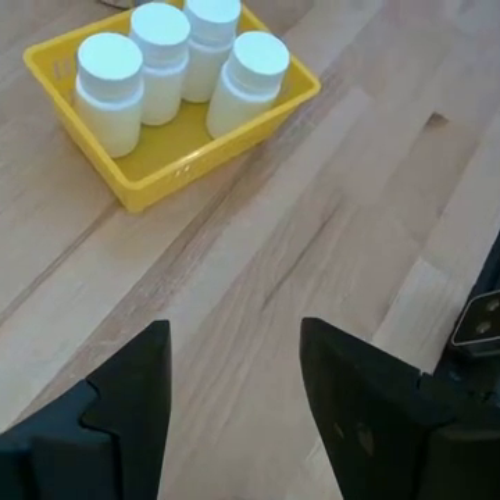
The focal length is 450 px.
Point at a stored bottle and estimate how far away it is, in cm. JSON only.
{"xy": [253, 70], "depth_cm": 26.4}
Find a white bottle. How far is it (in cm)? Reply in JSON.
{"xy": [109, 95], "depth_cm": 25.4}
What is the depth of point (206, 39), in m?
0.285
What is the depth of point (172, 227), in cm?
29.6
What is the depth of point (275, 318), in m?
0.284
